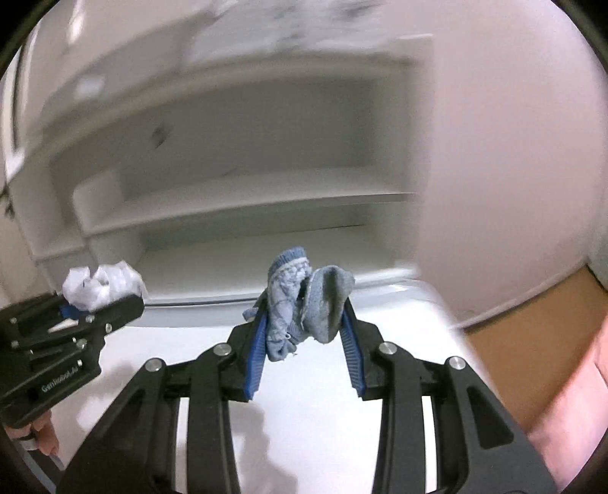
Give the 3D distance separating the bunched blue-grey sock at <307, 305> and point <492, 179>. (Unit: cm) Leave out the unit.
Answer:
72.6
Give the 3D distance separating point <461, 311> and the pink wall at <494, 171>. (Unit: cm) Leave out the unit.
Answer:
64.1
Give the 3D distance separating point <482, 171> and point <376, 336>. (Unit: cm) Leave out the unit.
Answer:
66.5
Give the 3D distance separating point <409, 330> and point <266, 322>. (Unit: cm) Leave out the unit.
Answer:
22.0
